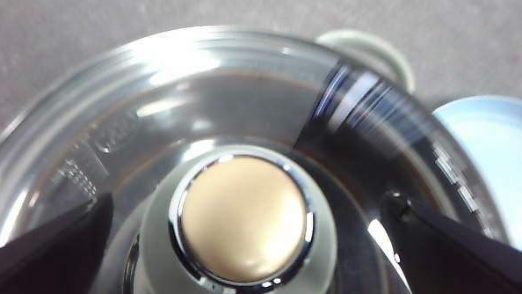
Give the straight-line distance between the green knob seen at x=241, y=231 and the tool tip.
9 millimeters
